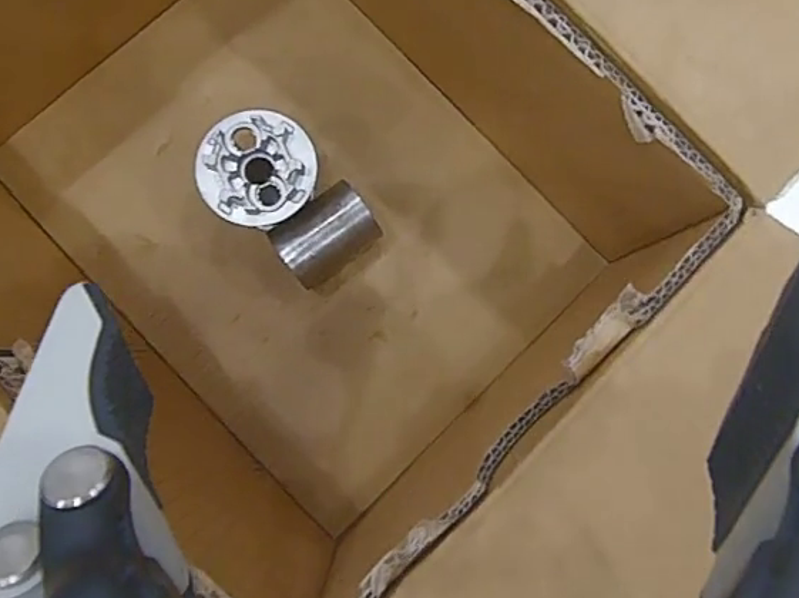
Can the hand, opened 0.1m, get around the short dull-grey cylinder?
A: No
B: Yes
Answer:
B: Yes
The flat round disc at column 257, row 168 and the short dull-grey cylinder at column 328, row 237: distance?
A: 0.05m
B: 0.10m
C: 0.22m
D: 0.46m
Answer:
A: 0.05m
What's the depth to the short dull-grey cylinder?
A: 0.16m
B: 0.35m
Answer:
B: 0.35m
